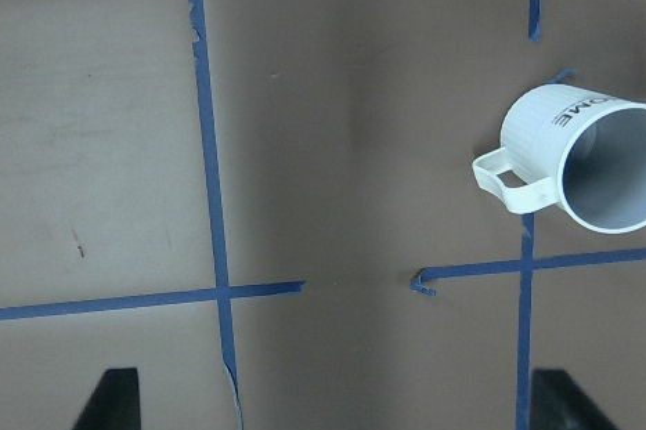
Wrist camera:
Prompt: Please estimate how far the cup lies ahead of the gripper tips along its pointing axis.
Response: 302 mm

Prompt: To line the hand up with the cup, how far left or right, and how far up or down?
Response: right: 215 mm, up: 21 mm

